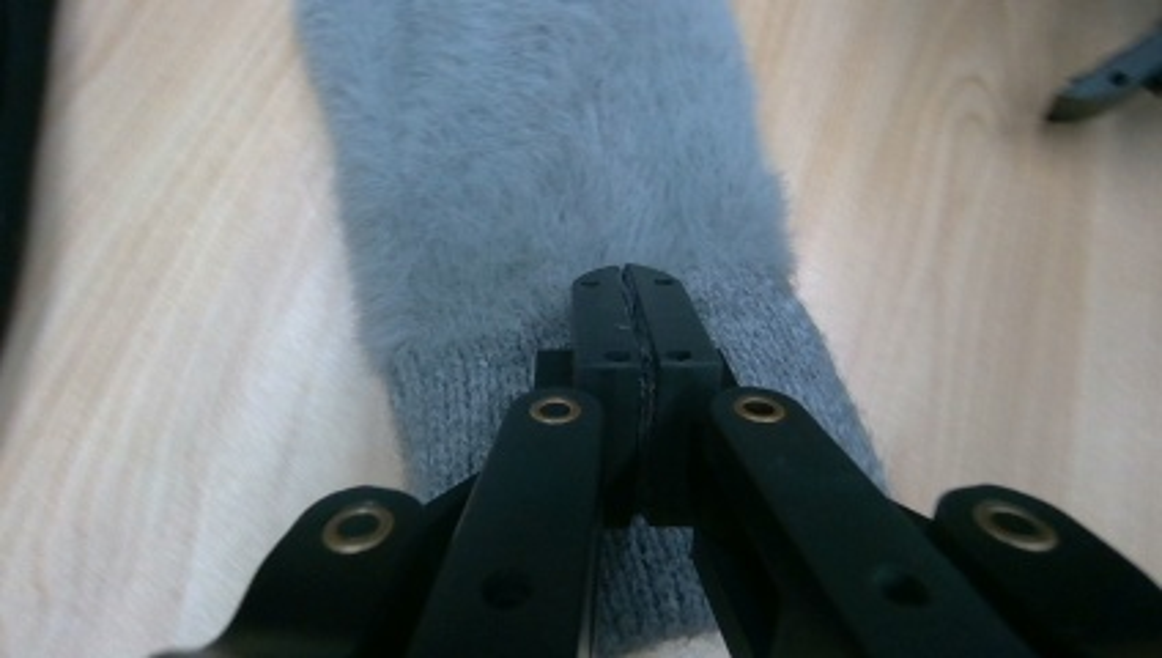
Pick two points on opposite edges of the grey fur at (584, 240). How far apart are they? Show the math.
True size ≈ 9.9 cm
Edge pixels: (358, 287), (779, 201)
Apparent size = √((779 - 358)² + (287 - 201)²) = 430 px
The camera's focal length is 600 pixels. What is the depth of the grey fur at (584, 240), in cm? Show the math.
Depth = focal length × true size / apparent size = 600 × 9.9 / 430 = 13.8 cm
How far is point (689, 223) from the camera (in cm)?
13.7
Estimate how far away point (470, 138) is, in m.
0.138
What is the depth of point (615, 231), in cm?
13.4
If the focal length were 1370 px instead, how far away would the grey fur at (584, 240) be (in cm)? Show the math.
Depth = focal length × true size / apparent size = 1370 × 9.9 / 430 = 31.5 cm
